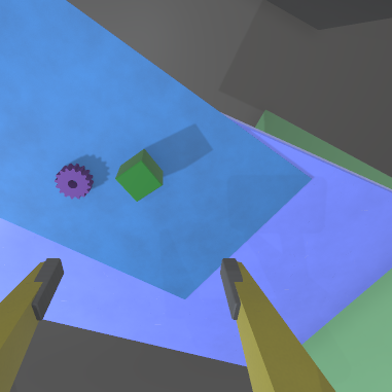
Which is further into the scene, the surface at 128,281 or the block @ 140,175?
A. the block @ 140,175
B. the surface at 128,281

B

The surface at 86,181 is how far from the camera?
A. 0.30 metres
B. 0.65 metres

A

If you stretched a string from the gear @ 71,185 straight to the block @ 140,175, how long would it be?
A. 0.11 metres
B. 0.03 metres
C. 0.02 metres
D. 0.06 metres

A

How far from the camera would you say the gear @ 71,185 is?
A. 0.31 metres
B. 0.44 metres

A

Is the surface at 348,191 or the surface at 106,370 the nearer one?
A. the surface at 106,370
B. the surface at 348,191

B

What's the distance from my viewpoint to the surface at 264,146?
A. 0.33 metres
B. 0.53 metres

A

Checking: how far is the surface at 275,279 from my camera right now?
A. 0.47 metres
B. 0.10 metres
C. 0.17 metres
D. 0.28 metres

A

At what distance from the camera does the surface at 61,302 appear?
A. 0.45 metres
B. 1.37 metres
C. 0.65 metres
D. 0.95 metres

A

